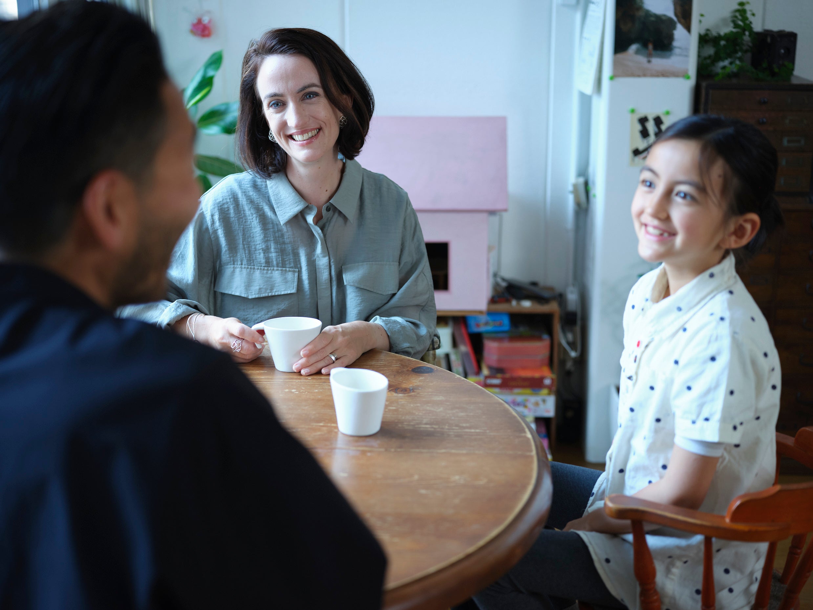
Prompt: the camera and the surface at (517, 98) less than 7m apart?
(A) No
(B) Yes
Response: (B)

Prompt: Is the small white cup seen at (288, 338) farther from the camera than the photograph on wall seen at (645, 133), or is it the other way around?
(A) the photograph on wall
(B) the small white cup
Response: (A)

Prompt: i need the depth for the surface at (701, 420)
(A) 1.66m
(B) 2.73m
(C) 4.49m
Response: (A)

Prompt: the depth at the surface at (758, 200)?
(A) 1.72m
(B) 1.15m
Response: (A)

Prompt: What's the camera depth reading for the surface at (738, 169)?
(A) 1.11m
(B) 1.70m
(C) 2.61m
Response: (B)

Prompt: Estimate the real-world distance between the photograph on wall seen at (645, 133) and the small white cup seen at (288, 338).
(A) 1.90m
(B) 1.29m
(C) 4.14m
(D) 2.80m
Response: (B)

